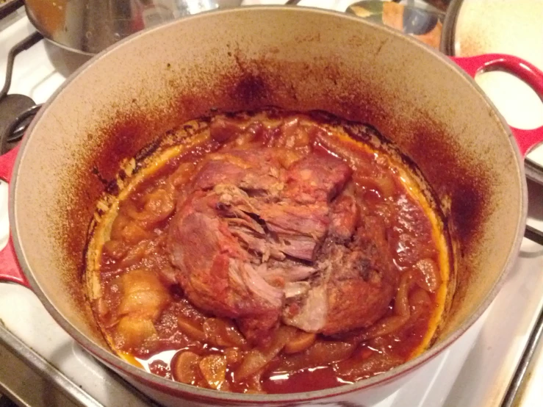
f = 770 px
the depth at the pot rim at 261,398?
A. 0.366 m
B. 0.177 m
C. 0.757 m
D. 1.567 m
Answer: A
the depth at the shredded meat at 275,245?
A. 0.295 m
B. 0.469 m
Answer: B
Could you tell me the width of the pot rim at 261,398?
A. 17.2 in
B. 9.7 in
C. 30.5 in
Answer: B
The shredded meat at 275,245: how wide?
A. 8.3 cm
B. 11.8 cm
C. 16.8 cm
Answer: B
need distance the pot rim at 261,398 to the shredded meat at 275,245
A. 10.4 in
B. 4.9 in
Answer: B
